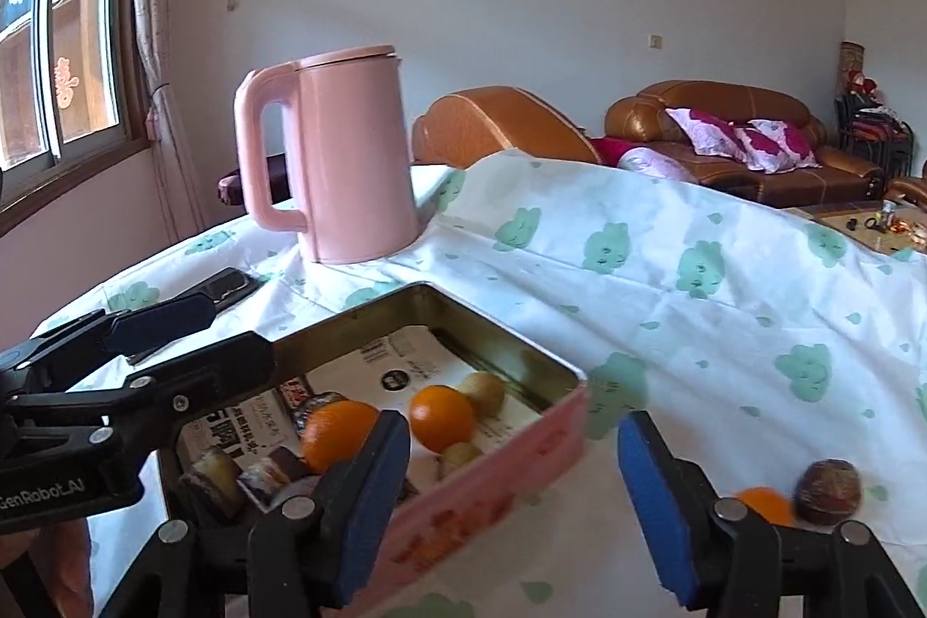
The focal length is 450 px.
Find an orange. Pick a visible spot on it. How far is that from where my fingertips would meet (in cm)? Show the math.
Where the fingertips would meet: pixel (515, 427), depth ≈ 12.9 cm
Orange: pixel (442, 418), depth ≈ 21.4 cm
Forward = object depth - fingertip depth = 21.4 - 12.9 = 8.5 cm
Right of the fingertips ≈ -3.5 cm
Down from the fingertips ≈ 2.0 cm
Total distance = sqrt(forward^2 + right^2 + down^2) = sqrt(8.5^2 + (-3.5)^2 + 2.0^2) = 9.4 cm
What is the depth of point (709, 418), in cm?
23.9
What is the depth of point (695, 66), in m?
2.642
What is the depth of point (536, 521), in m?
0.191
